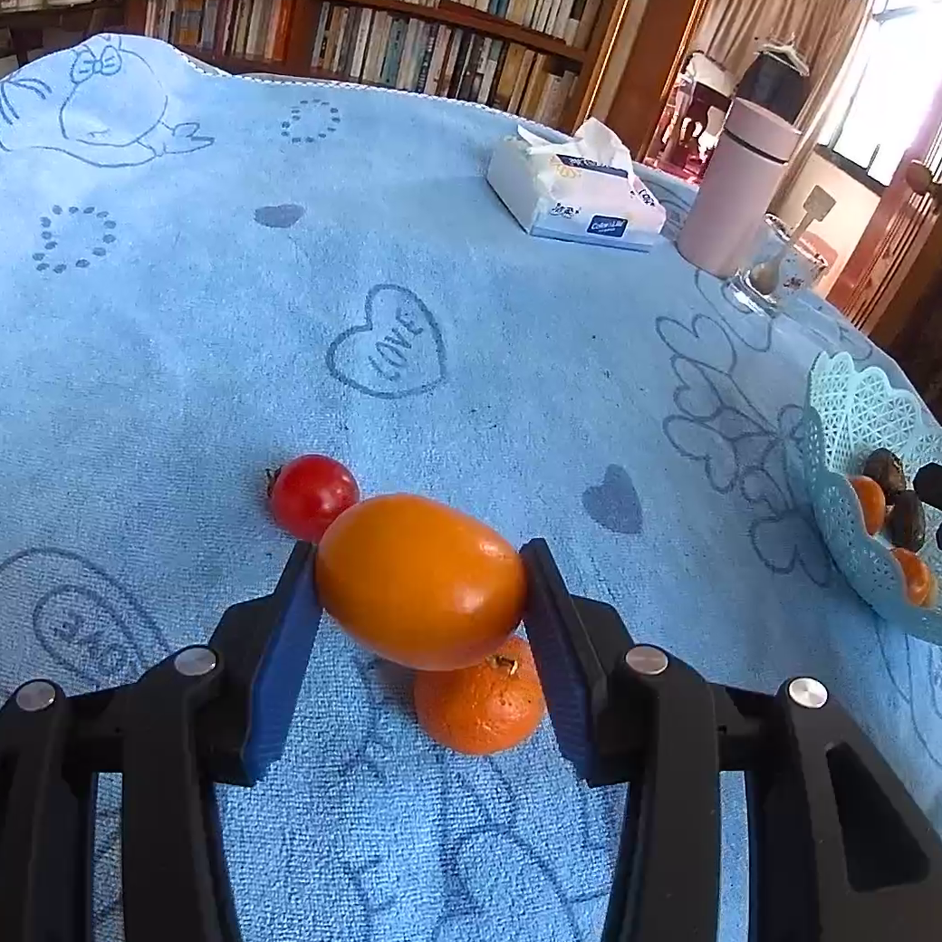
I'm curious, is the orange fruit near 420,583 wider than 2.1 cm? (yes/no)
yes
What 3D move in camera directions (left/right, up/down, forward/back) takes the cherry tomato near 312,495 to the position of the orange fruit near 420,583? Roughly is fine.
right: 3 cm, down: 0 cm and back: 8 cm
